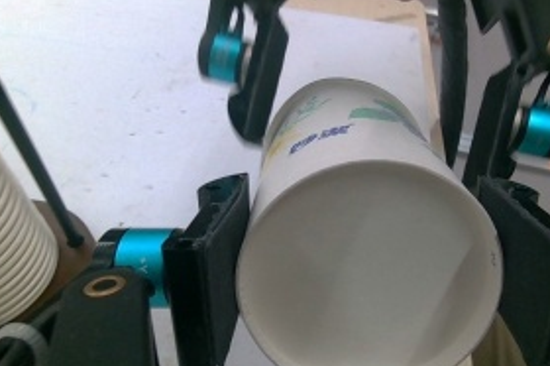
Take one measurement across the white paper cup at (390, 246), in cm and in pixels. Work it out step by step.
Actual span ≈ 4.9 cm
Edge pixels: (252, 216), (500, 271)
Span in pixels = √((500 − 252)² + (271 − 216)²) = 254 px
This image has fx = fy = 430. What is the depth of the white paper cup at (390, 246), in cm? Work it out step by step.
Distance from the camera = focal length × actual span / span in pixels = 430 × 4.9 / 254 = 8.3 cm
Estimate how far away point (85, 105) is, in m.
0.326
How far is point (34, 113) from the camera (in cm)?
31.5
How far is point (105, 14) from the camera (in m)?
0.414
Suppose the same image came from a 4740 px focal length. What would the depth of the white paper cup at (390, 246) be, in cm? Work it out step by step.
Distance from the camera = focal length × actual span / span in pixels = 4740 × 4.9 / 254 = 91.4 cm
